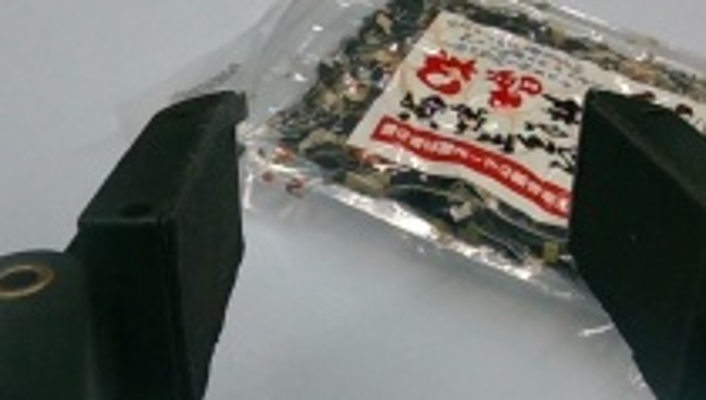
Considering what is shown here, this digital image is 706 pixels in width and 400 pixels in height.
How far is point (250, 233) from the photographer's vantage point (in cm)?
24.9

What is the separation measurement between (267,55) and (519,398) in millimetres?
165

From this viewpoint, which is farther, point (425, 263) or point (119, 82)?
point (119, 82)

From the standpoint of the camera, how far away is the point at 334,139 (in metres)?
0.264

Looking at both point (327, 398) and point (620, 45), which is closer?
point (327, 398)

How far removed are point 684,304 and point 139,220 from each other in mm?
61

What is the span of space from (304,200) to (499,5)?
14.9 centimetres

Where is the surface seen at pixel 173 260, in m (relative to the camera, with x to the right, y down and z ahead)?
(-0.019, 0.006, 0.078)

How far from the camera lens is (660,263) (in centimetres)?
8.8

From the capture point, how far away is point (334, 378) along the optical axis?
21.6 cm

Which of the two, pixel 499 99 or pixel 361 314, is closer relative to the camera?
pixel 361 314

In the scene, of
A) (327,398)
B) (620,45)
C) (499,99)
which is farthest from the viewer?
(620,45)

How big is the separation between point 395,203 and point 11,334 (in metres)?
0.183

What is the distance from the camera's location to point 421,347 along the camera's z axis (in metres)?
0.226

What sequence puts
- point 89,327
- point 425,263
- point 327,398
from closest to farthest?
point 89,327
point 327,398
point 425,263

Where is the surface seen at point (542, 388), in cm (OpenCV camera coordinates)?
(5.7, 5.7, 22.0)

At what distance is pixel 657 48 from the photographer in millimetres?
326

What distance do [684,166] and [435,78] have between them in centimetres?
20.6

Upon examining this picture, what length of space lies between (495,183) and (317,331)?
7.9 cm

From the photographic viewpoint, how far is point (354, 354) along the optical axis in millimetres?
222

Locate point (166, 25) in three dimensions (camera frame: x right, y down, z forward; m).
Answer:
(-0.082, -0.077, 0.321)

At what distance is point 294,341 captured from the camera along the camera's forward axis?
0.731 feet

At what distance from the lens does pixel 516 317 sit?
0.775ft
